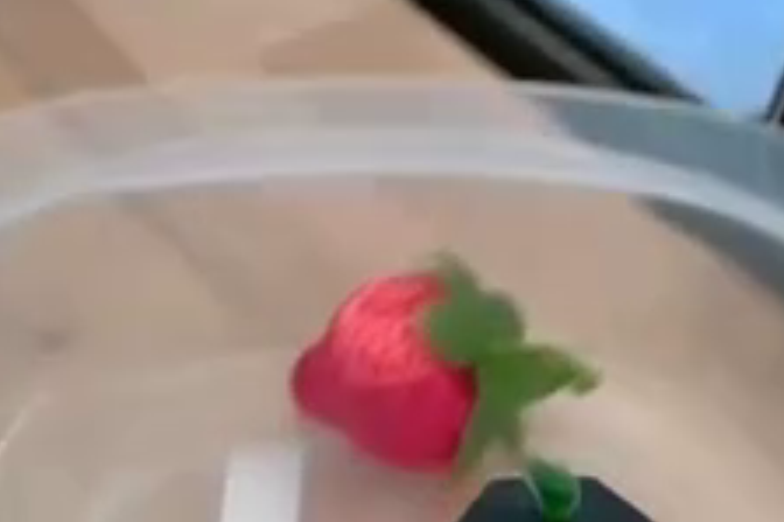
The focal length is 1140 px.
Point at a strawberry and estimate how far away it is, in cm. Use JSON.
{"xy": [418, 376], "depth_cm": 16.9}
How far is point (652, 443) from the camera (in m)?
0.197
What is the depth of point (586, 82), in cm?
25.3
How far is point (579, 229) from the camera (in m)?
0.228
